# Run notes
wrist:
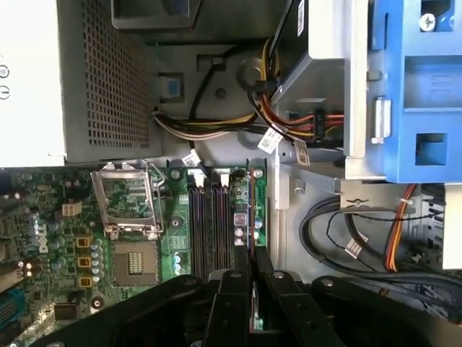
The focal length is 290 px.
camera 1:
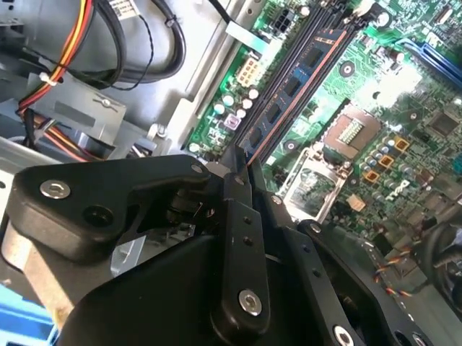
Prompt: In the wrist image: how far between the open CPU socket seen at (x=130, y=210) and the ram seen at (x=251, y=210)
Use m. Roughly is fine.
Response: Close to 0.11 metres.

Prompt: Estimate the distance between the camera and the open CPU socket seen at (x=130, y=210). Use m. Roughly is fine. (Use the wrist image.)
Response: I'd estimate 0.25 metres.

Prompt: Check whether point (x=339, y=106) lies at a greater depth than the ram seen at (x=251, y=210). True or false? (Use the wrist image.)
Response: False.

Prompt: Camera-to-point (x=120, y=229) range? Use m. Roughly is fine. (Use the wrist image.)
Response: Somewhere near 0.25 metres.

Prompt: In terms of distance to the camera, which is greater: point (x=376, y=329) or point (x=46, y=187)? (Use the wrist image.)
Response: I'd go with point (x=46, y=187).

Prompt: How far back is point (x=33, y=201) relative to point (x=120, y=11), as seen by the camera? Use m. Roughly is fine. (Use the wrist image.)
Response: 0.15 metres farther.

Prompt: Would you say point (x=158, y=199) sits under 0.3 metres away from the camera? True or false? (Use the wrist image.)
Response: True.

